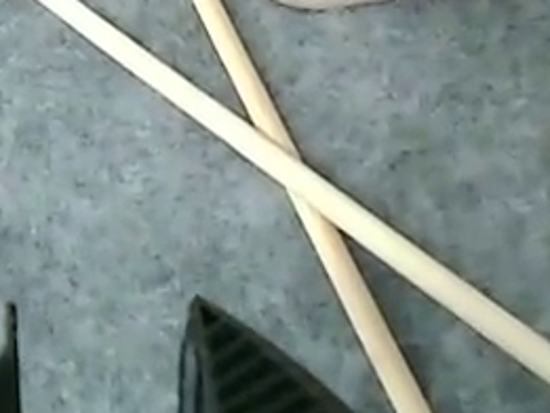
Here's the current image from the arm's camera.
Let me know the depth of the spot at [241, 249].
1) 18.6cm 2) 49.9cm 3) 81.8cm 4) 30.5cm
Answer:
1
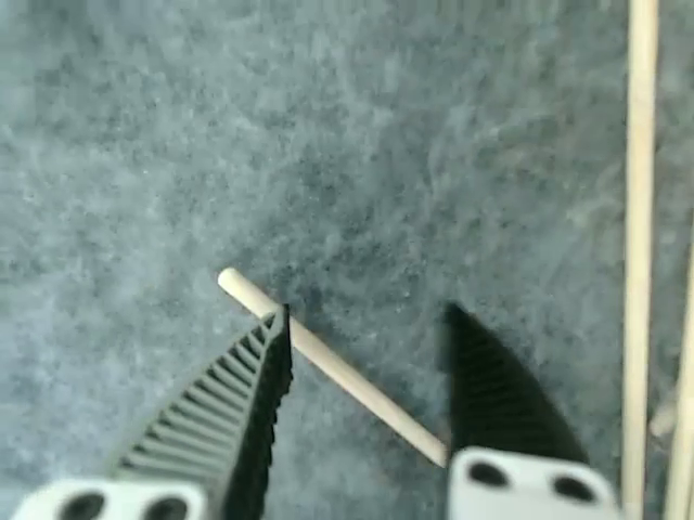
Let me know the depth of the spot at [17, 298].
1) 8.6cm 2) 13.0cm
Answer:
2
